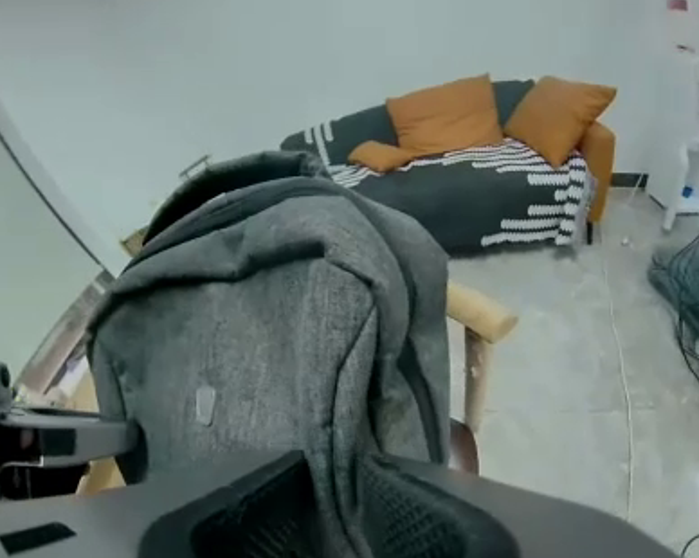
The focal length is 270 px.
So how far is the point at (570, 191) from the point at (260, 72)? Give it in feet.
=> 7.0 feet.
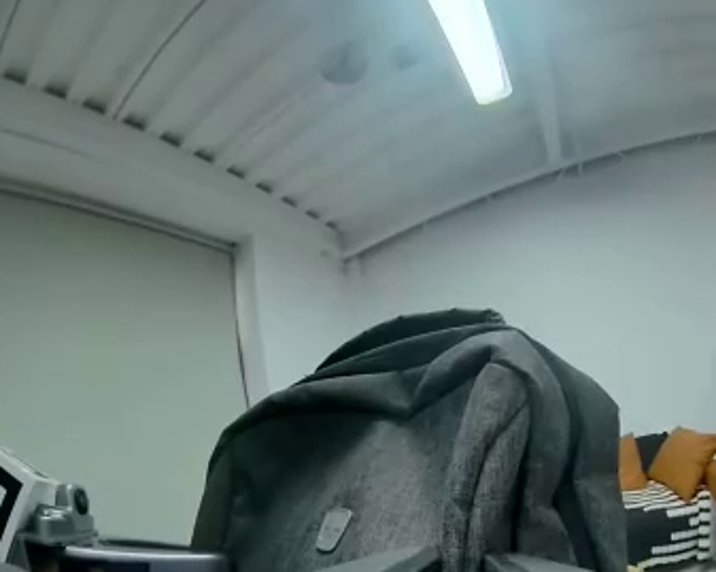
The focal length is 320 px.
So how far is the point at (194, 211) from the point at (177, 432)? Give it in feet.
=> 5.4 feet.
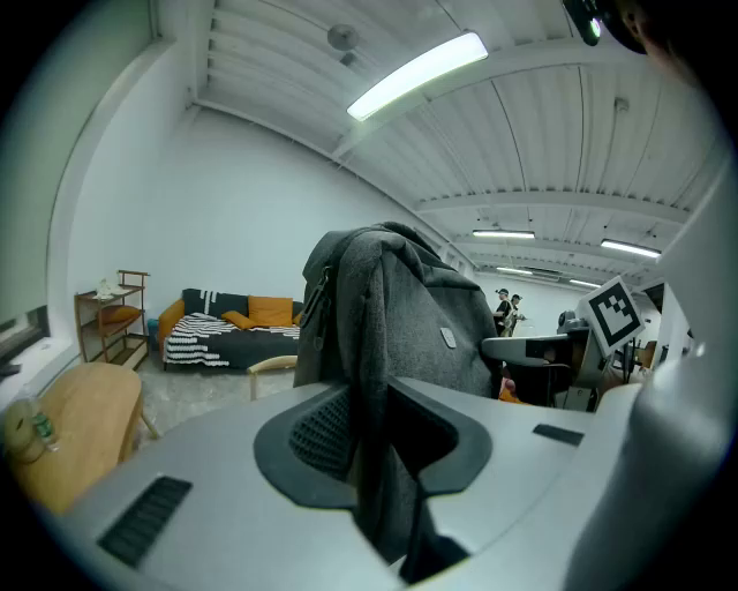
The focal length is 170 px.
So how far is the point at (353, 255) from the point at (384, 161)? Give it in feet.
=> 11.7 feet.
